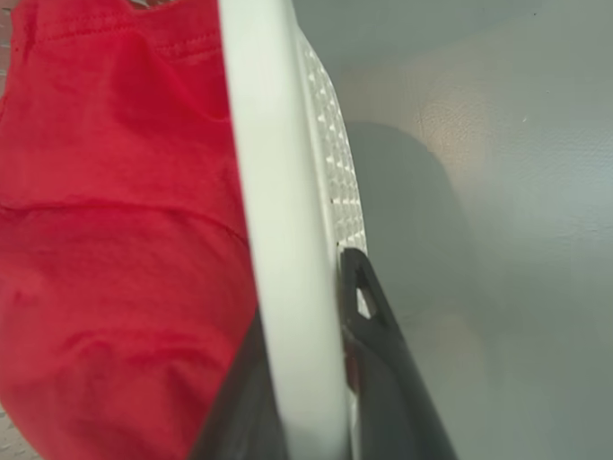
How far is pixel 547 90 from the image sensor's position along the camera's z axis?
0.191 m

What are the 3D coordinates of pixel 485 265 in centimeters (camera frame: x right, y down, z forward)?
(8.3, 1.7, 20.2)

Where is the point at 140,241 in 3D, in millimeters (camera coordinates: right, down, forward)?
(-48, 3, 133)

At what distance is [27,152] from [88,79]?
0.102 ft

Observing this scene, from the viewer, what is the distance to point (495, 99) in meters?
0.199

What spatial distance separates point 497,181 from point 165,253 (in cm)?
14.9

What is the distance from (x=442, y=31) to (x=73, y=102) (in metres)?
0.159

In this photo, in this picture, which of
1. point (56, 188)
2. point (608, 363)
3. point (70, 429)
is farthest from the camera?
point (608, 363)

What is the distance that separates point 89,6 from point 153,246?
9.4 centimetres

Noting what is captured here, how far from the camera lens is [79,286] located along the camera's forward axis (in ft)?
0.410

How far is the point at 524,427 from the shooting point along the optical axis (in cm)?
19.4

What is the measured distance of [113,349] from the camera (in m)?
0.118

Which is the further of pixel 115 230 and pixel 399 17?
pixel 399 17

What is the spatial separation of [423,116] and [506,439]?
159 millimetres

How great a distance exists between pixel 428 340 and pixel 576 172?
0.333 feet

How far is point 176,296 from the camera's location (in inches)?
4.84

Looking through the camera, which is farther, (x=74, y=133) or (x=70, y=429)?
(x=74, y=133)

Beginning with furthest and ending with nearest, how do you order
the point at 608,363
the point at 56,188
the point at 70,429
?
the point at 608,363 > the point at 56,188 > the point at 70,429

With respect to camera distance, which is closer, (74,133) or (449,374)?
(74,133)

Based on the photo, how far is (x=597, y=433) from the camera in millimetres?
182

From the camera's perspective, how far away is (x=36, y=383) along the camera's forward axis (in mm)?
120

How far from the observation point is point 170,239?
0.133 m

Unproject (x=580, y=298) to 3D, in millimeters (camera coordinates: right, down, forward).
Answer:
(121, 30, 186)
